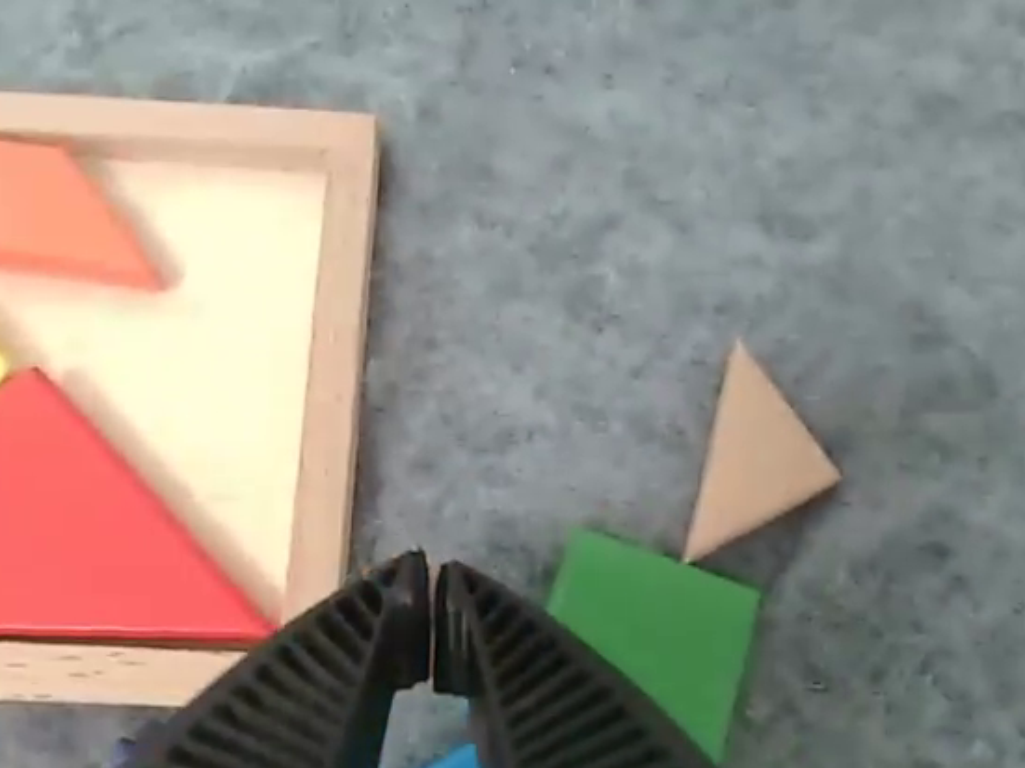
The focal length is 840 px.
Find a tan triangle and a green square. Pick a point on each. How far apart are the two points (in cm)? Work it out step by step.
Tan triangle: at (756, 456), depth ≈ 16.1 cm
Green square: at (655, 623), depth ≈ 14.9 cm
Difference in the image plane ≈ 3.7 cm
Depth difference = 16.1 - 14.9 = 1.2 cm
Total distance = sqrt(difference in the image plane^2 + depth difference^2) = sqrt(3.7^2 + 1.2^2) = 3.9 cm
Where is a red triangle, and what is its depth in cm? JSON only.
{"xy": [53, 530], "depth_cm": 15.0}
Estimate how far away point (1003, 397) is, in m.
0.171
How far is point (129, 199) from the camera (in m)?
0.180
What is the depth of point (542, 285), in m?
0.180
